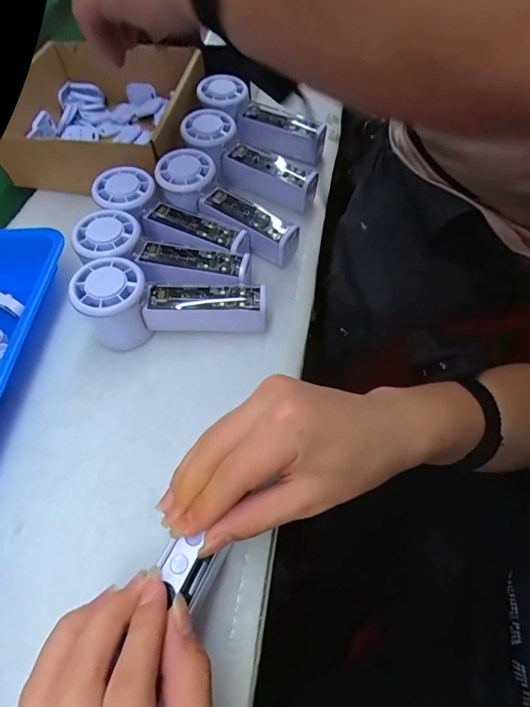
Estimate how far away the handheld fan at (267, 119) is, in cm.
45.4
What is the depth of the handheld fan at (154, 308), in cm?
33.2
